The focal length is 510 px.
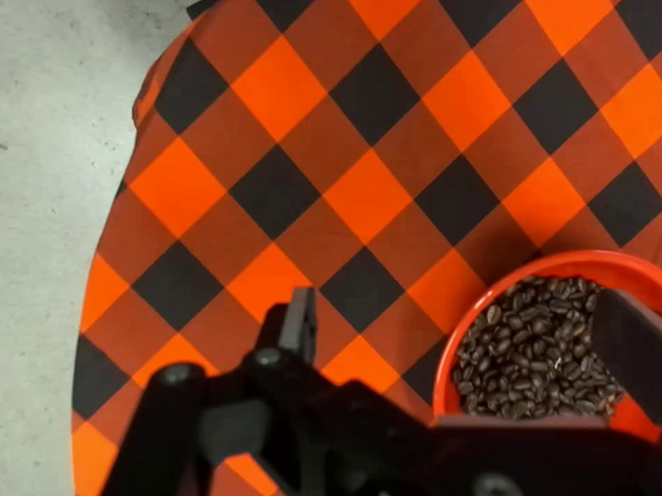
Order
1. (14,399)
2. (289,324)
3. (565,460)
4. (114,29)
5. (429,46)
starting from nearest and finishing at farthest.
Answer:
1. (565,460)
2. (289,324)
3. (429,46)
4. (114,29)
5. (14,399)

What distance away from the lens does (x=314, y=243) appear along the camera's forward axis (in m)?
0.308

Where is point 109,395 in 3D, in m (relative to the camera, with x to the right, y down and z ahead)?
(-0.137, 0.091, 0.322)

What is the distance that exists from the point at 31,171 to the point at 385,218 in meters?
0.898

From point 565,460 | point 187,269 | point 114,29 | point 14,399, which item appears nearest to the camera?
point 565,460

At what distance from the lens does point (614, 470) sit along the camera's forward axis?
83 mm

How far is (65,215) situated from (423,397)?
89.0 cm

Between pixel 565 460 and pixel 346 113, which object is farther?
pixel 346 113

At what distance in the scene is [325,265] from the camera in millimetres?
312

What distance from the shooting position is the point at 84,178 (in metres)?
0.984

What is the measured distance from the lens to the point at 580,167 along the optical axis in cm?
30.7

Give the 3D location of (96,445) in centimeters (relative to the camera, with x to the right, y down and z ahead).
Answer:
(-14.8, 12.5, 32.8)

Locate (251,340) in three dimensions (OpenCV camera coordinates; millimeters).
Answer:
(-50, 58, 320)

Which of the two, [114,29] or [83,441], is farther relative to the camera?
[114,29]

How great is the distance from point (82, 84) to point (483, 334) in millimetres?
904

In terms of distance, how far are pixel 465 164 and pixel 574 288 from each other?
0.345 ft

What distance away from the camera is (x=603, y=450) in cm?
8.8

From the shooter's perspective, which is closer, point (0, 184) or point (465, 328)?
point (465, 328)

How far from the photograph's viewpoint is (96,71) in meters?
0.940

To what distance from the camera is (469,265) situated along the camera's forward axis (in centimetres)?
31.6

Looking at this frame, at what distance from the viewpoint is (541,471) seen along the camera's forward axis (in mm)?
82

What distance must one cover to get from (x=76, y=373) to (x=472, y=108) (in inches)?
11.34

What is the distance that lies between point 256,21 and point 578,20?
0.606 feet
